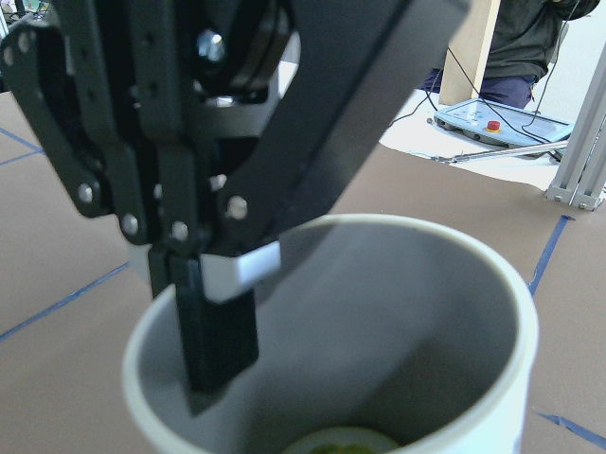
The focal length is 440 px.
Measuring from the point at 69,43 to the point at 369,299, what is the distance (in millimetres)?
113

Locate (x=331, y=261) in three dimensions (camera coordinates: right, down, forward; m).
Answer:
(0.009, 0.012, 0.142)

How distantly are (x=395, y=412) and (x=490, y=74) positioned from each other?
147.0 cm

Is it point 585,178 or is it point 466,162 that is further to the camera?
point 466,162

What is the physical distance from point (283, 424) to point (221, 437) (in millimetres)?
24

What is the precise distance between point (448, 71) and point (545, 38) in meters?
0.42

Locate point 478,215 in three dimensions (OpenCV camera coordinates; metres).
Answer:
(0.247, -0.015, 0.621)

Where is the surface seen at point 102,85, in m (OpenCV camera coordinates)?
(-0.050, -0.035, 0.109)

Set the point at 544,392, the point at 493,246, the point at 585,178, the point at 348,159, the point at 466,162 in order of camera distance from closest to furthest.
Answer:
1. the point at 348,159
2. the point at 544,392
3. the point at 493,246
4. the point at 585,178
5. the point at 466,162

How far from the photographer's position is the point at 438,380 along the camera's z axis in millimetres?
138

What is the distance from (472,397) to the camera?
130mm

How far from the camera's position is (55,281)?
19.65 inches

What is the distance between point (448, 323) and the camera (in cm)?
12.9

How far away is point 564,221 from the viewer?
23.94 inches

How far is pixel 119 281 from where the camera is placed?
1.640ft

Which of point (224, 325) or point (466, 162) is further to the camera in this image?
point (466, 162)

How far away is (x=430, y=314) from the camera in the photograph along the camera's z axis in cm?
13.5

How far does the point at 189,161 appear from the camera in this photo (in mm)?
106

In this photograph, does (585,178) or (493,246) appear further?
(585,178)

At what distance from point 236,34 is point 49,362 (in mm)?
417

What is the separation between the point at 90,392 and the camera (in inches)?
14.95

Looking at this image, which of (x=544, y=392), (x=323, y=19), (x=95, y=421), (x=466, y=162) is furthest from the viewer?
(x=466, y=162)

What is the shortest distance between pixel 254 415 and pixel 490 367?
0.09 metres
